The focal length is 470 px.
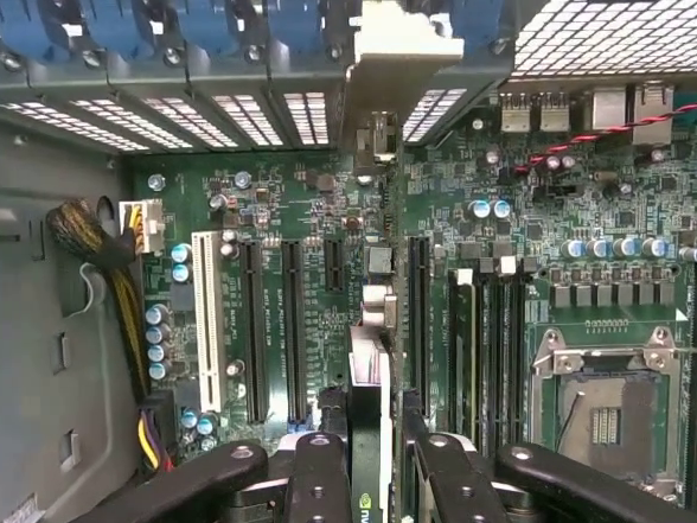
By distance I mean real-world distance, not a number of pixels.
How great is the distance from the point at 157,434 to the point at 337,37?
0.178 m

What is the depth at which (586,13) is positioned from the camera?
0.434 feet

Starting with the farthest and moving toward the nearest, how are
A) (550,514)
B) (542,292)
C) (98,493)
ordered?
(542,292) → (98,493) → (550,514)

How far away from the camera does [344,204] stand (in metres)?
0.227

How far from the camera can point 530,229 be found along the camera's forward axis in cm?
23.0

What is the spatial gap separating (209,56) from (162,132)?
0.234ft

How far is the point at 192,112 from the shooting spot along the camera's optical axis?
0.149 metres

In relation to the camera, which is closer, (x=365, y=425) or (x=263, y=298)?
(x=365, y=425)

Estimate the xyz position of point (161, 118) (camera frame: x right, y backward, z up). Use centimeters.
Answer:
(-6.2, -15.4, 4.8)

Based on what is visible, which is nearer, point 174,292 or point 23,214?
point 23,214

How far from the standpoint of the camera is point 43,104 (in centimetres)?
13.2

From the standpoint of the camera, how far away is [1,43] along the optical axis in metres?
0.111

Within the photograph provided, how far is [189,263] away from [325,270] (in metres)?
0.066

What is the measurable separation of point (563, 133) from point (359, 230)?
0.352 feet

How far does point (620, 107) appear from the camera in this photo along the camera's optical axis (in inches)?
7.84

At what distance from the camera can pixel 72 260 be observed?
182 mm

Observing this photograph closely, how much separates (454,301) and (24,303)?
0.174 meters

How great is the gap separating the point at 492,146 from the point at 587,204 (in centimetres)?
5.5

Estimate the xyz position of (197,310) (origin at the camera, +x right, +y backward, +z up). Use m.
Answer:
(-0.070, -0.215, -0.023)

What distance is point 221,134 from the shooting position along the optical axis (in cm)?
18.4

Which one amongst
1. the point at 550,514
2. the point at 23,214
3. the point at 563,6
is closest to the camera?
the point at 550,514

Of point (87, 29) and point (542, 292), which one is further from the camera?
point (542, 292)

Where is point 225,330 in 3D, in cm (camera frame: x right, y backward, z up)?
(-6.0, -22.9, -3.4)
